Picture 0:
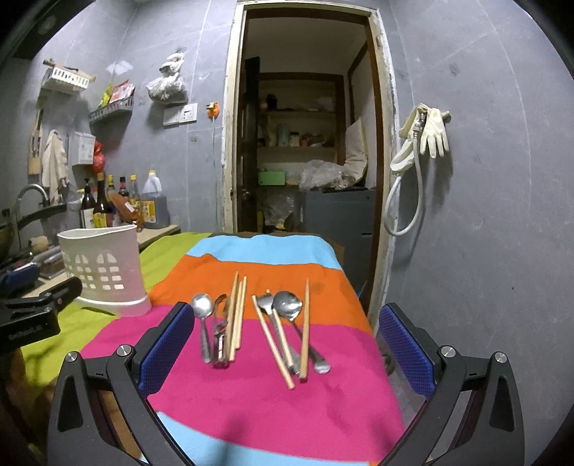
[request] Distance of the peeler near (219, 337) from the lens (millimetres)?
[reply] 237
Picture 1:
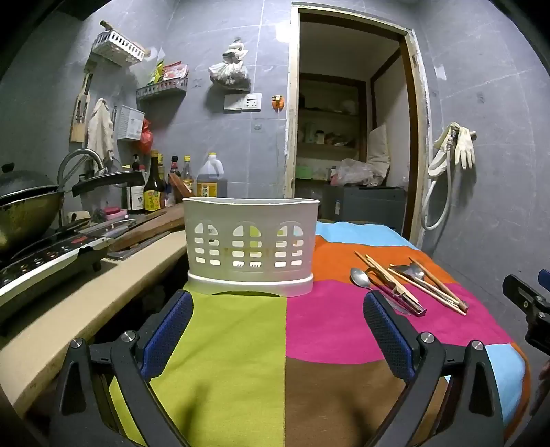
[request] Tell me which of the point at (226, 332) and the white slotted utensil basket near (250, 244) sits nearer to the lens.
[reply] point at (226, 332)
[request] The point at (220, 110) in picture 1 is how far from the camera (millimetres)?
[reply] 835
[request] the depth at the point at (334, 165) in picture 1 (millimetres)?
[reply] 2116
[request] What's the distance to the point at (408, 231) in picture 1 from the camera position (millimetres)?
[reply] 1014
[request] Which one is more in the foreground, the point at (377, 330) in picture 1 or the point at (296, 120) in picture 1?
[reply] point at (377, 330) in picture 1
